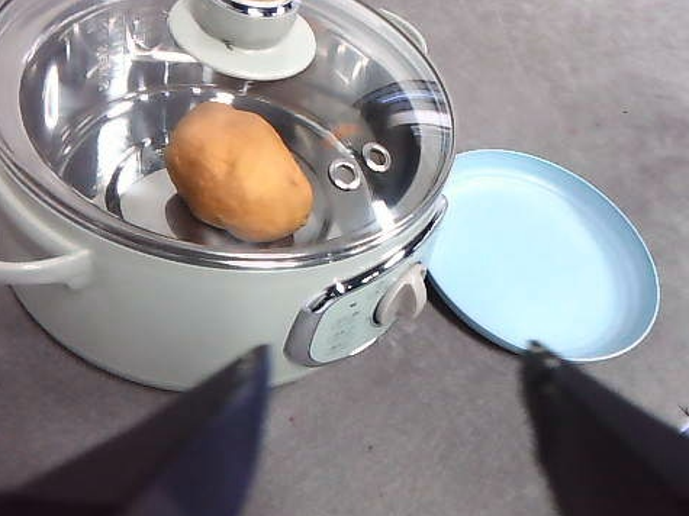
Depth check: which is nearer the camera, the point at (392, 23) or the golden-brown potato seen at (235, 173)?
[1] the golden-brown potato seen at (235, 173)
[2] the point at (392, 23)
[1] the golden-brown potato seen at (235, 173)
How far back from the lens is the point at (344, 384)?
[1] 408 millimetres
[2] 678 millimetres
[1] 408 millimetres
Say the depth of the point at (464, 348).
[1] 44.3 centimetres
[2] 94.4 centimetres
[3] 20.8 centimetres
[1] 44.3 centimetres
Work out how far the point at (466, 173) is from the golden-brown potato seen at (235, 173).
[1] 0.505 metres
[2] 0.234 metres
[2] 0.234 metres
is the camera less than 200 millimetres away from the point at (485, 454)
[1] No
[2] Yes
[1] No
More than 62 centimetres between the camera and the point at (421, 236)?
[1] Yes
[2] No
[2] No
